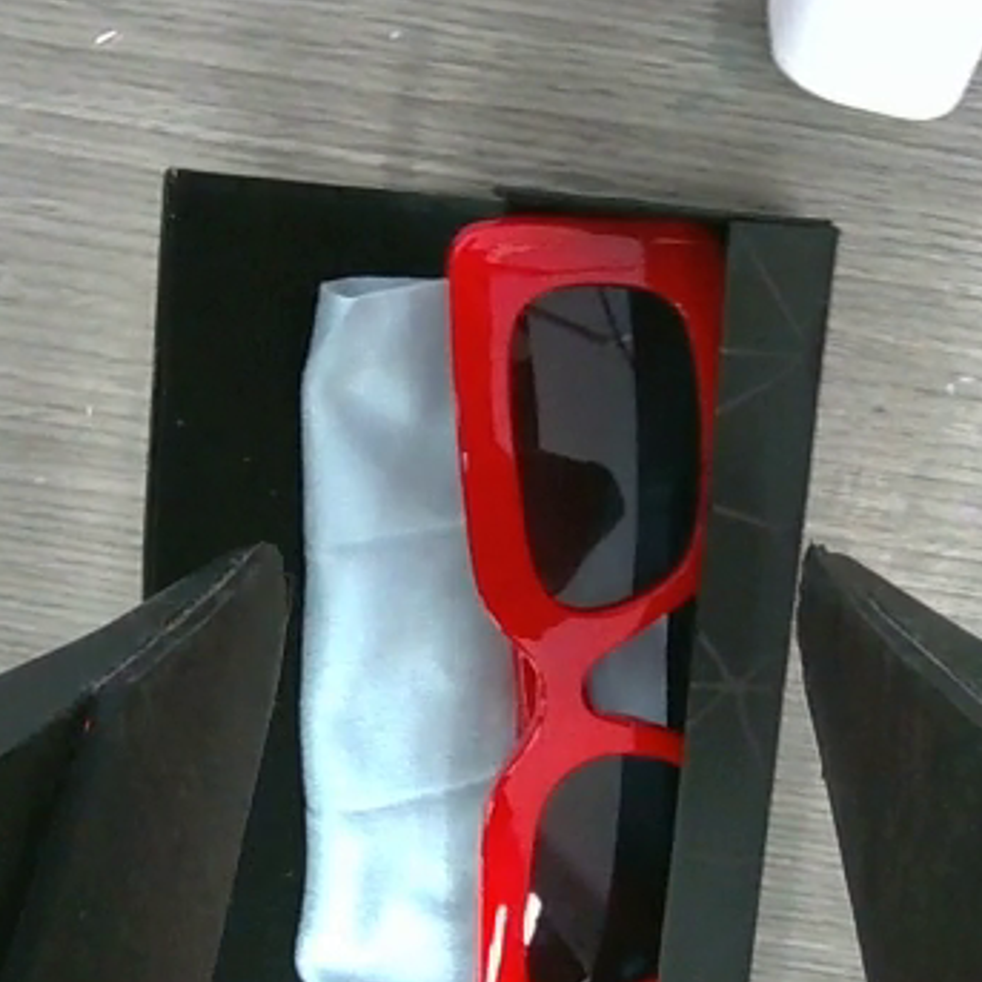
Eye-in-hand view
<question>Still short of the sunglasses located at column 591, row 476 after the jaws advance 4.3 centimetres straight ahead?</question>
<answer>Nope.</answer>
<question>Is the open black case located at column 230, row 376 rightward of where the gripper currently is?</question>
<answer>Nope.</answer>
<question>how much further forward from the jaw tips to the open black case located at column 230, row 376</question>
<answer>2.5 centimetres.</answer>
